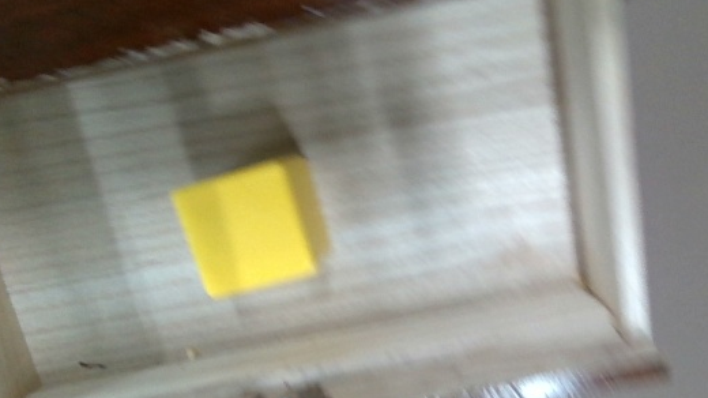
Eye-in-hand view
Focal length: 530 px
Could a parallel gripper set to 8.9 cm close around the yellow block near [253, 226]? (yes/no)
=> Yes.
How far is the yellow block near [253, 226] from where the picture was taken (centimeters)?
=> Depth: 22.2 cm.
